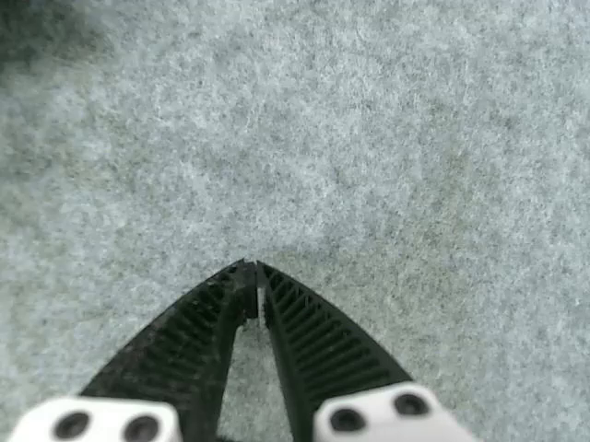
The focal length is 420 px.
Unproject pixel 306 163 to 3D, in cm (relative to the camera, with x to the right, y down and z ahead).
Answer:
(0.6, -2.0, 16.4)

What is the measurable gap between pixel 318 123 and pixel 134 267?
0.088 metres

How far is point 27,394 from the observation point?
5.70 inches

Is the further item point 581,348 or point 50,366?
point 581,348

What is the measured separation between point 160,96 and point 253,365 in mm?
106

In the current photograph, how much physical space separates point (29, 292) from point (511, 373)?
18.8cm

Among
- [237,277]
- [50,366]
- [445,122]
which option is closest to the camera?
[237,277]

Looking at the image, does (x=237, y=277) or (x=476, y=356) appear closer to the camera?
(x=237, y=277)

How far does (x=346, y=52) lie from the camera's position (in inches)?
6.63

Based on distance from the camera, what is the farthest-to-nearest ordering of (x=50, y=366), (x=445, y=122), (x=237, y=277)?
(x=445, y=122) → (x=50, y=366) → (x=237, y=277)

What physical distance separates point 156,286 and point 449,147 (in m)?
0.128

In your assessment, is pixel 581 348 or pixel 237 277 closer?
pixel 237 277

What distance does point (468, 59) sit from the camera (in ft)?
0.580

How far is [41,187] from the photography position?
0.148 metres

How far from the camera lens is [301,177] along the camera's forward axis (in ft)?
0.536

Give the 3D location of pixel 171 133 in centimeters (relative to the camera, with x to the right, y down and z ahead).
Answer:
(-4.4, -3.0, 15.6)

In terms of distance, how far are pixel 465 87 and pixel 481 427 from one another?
140mm

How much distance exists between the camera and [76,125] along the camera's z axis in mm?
151

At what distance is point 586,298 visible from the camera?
18.0 centimetres

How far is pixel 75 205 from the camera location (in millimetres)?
149

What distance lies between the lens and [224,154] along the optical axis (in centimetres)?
15.9

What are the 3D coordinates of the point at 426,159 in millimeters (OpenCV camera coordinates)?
(56, -23, 172)

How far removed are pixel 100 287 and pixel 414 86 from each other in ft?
0.473
